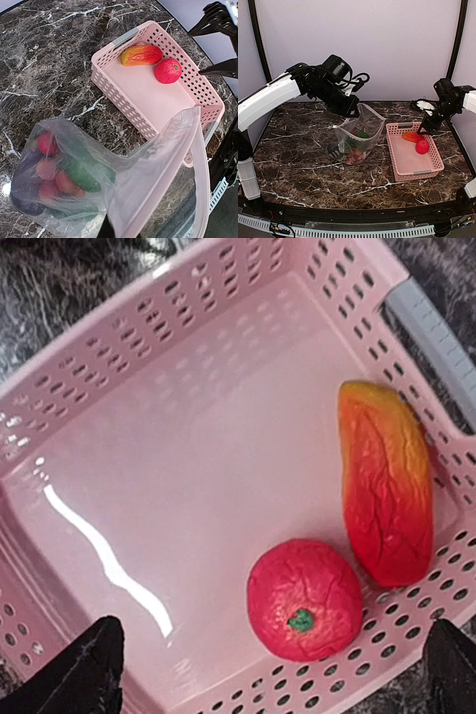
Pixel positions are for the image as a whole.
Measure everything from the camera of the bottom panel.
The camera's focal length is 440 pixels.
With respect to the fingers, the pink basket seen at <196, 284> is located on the left.
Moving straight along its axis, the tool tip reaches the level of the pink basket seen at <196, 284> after fifteen centimetres.
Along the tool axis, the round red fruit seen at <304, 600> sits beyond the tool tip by eight centimetres.
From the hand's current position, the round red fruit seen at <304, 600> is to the right.
